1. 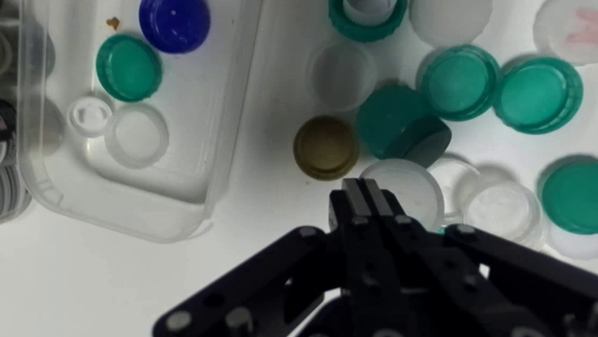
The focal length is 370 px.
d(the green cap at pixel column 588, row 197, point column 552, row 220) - 2.1 cm
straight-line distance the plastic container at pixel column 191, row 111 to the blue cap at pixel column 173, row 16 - 5.7 cm
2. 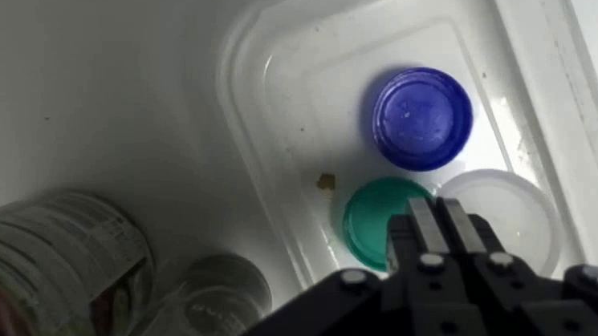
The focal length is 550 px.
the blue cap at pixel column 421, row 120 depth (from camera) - 21.8 cm
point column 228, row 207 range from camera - 23.6 cm
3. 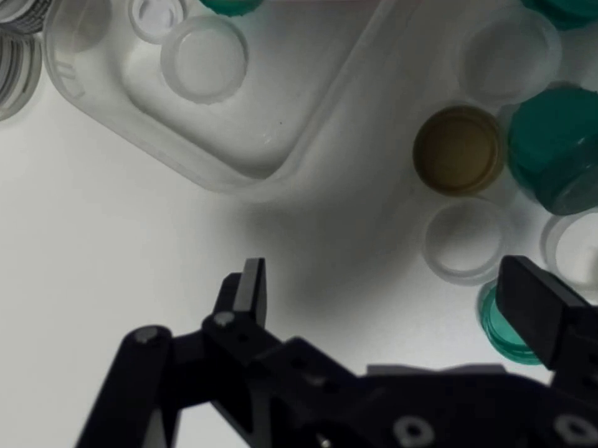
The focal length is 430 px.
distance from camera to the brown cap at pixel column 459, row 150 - 19.3 cm
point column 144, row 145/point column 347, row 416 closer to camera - point column 347, row 416
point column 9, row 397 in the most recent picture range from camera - 25.6 cm
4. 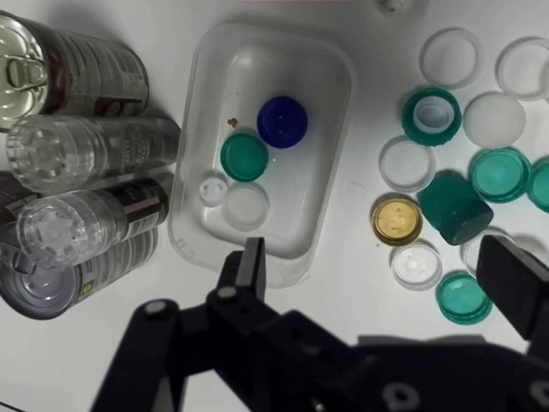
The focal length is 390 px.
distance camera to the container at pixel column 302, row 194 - 32.8 cm
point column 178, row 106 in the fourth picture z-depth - 34.3 cm
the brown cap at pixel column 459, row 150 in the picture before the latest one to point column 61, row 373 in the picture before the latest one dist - 24.9 cm
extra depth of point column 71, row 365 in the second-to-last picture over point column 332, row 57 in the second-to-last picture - 4.4 cm
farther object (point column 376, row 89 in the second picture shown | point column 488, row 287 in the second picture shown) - point column 376, row 89 in the second picture shown
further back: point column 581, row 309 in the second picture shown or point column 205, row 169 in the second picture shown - point column 205, row 169 in the second picture shown
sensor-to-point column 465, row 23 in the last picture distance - 26.8 cm
